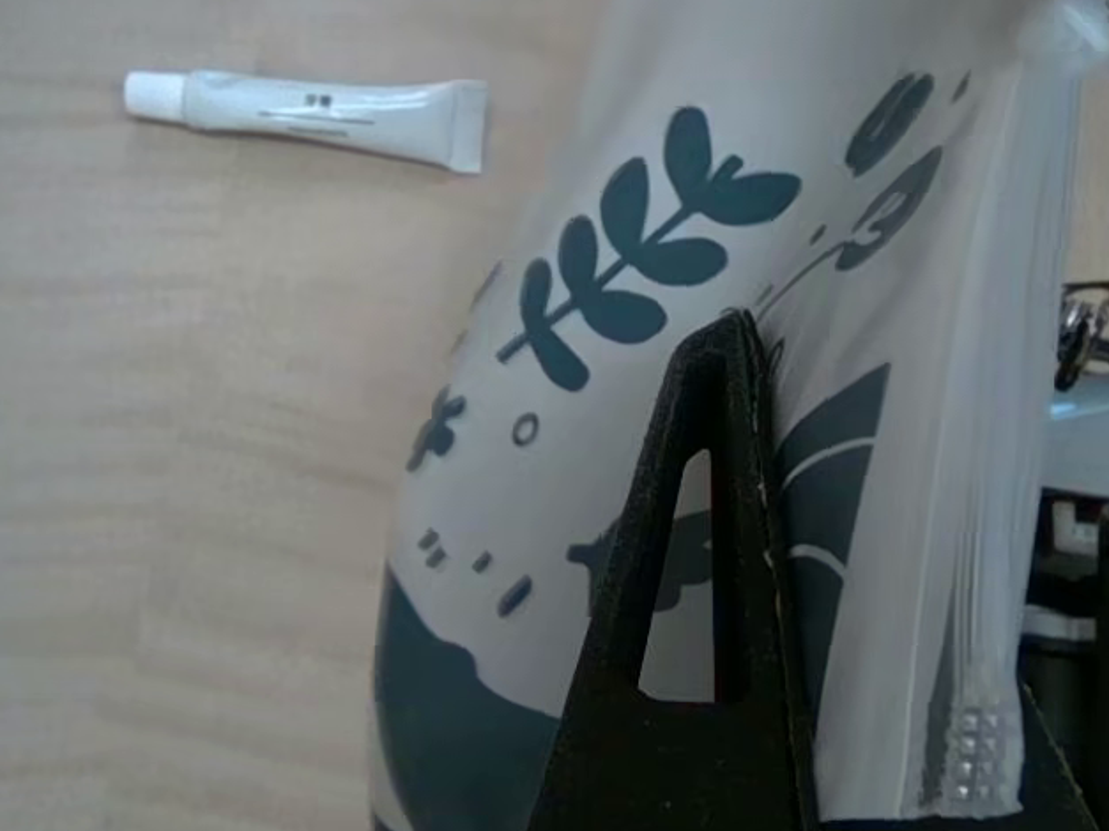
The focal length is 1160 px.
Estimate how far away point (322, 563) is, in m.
0.222
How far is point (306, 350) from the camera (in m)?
0.236
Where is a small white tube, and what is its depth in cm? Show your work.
Pixel: (418, 122)
Opposite edges: (123, 89), (484, 129)
Size in the image = sqrt((484 - 123)**2 + (129 - 89)**2) = 363 px
Actual size ~ 7.6 cm
Depth = focal length * actual size / size in the image = 1160 * 7.6 / 363 = 24.3 cm
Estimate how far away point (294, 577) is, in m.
0.220
